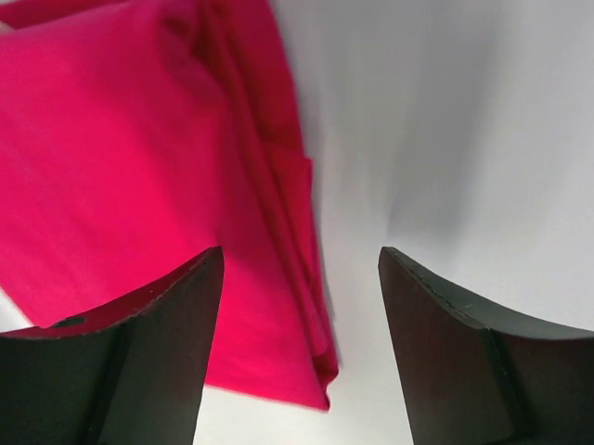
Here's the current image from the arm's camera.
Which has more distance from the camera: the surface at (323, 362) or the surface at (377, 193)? the surface at (323, 362)
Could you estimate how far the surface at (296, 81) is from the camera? approximately 133 mm
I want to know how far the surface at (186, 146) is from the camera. approximately 150 mm
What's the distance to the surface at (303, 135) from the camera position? approximately 144 mm
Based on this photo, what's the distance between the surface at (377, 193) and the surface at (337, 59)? approximately 52 mm
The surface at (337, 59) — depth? approximately 124 mm
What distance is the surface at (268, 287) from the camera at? approximately 179 mm
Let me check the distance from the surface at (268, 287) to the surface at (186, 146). approximately 77 mm
